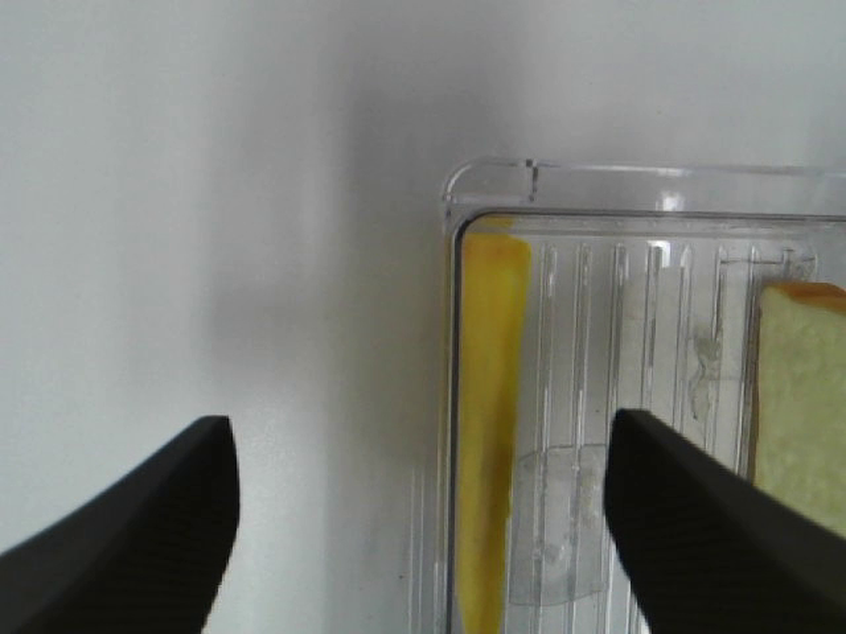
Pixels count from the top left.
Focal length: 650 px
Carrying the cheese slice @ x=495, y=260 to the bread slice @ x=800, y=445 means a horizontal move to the right in the frame.
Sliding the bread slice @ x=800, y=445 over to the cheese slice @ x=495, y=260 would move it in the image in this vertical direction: up.
